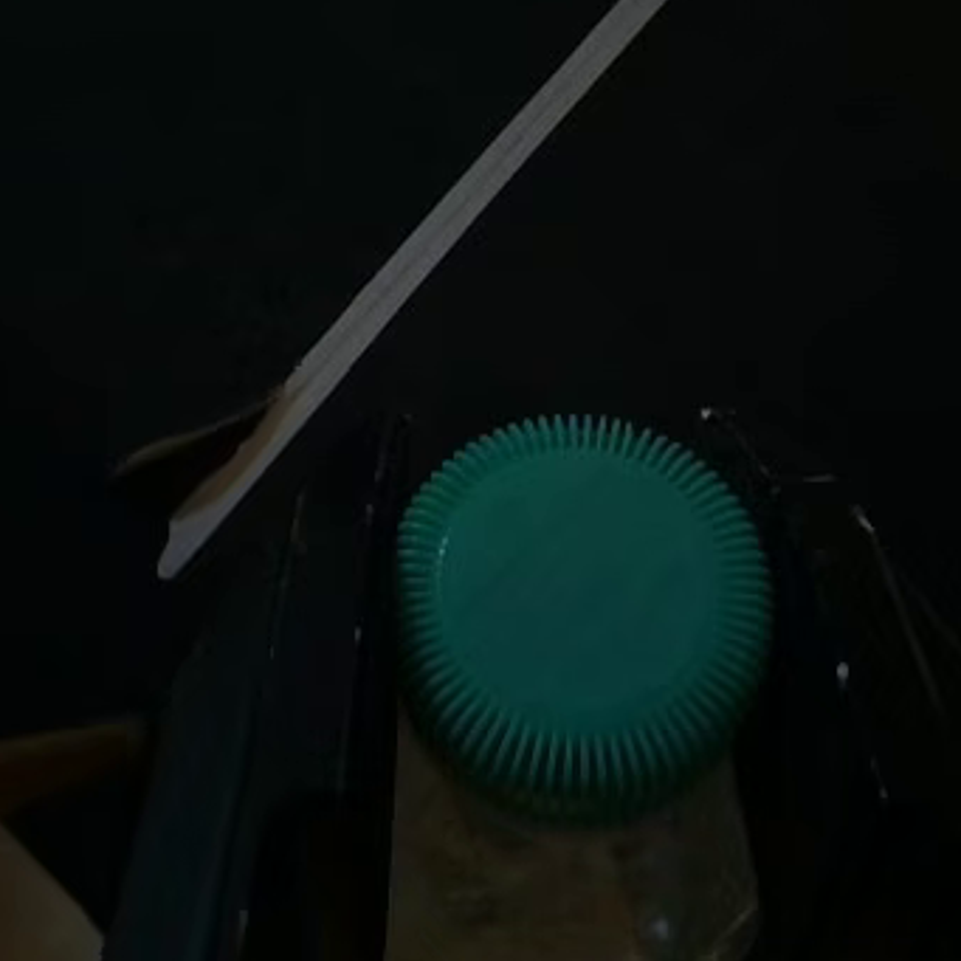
* **distance from camera to the ribbed teal lid:** 7.9 cm
* **the ribbed teal lid real width:** 2.5 cm
